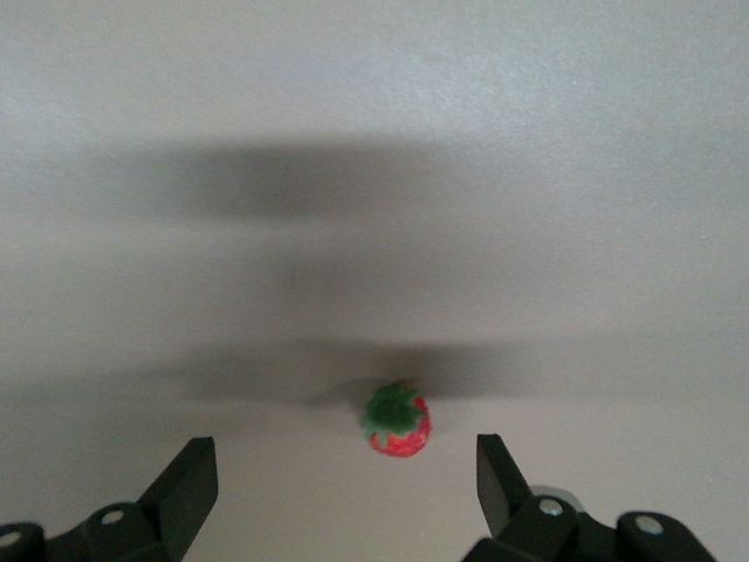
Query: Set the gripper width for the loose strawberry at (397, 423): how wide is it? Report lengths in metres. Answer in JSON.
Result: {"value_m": 0.03}
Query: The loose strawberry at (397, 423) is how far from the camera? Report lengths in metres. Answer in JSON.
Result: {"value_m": 0.21}
